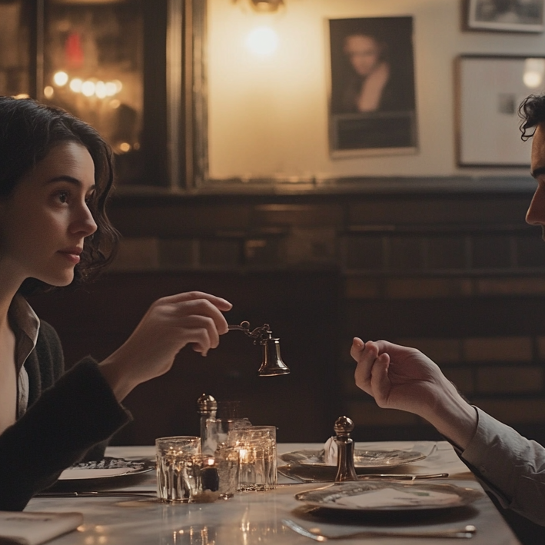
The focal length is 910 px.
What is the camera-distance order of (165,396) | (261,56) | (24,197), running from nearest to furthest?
1. (24,197)
2. (165,396)
3. (261,56)

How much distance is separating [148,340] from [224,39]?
292 cm

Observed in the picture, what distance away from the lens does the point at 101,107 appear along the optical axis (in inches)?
162

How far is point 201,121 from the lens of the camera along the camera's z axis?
4.04m

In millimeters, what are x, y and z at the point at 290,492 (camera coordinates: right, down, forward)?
(30, 369, 1514)

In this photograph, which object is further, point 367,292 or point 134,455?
point 367,292

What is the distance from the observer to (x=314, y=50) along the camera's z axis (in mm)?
4083

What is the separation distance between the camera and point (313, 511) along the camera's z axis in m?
1.30

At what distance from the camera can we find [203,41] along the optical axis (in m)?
4.06

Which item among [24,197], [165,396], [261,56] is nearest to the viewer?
[24,197]

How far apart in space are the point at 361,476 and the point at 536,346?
8.28ft

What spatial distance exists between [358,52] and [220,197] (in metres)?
0.89

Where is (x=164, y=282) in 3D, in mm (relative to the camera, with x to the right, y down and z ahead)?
(-423, 40, 3584)

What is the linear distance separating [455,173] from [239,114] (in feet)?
3.26

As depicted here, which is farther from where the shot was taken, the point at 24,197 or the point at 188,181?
the point at 188,181

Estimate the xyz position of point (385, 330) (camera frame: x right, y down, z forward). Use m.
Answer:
(0.50, 0.26, 3.98)

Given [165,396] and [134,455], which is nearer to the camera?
[134,455]

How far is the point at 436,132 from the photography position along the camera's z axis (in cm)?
406

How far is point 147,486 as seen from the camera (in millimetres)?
1599

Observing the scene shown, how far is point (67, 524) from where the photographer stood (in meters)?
1.20

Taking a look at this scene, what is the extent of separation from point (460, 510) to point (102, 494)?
60 cm

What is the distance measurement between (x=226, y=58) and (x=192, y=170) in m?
0.52

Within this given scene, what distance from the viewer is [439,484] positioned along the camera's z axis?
1.47 m
